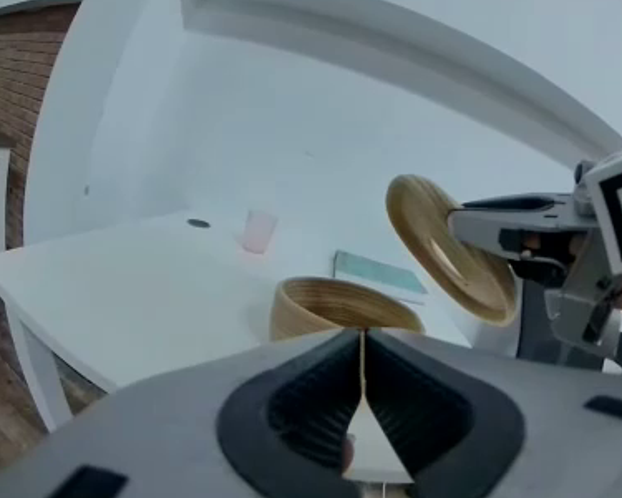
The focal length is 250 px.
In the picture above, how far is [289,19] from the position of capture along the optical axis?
22.74 inches

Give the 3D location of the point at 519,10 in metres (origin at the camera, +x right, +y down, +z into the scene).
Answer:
(0.564, -0.648, 0.340)

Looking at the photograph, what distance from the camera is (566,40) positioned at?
13.16 inches

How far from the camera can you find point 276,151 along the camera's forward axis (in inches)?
27.92

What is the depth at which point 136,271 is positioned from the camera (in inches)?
15.74

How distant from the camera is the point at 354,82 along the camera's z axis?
612 millimetres

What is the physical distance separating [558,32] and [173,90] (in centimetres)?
125.8

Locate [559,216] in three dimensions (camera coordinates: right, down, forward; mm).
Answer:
(177, -15, 126)

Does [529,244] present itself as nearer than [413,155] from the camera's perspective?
Yes

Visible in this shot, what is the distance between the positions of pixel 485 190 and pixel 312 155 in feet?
1.821

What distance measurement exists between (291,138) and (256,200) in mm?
215

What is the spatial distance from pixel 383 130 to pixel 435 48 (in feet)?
0.986

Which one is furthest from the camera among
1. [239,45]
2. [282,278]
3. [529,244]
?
[239,45]

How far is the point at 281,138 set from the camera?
69.5 centimetres

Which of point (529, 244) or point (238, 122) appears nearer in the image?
point (529, 244)

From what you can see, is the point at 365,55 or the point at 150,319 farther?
the point at 365,55

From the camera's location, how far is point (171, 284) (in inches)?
16.01

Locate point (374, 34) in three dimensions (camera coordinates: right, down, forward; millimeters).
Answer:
(166, -633, 553)

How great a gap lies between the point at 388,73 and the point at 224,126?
0.528 m

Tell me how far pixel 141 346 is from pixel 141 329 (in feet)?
0.097

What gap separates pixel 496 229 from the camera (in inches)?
6.38

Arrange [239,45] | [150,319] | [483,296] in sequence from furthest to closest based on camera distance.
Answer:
[239,45], [150,319], [483,296]

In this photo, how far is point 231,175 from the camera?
2.461ft
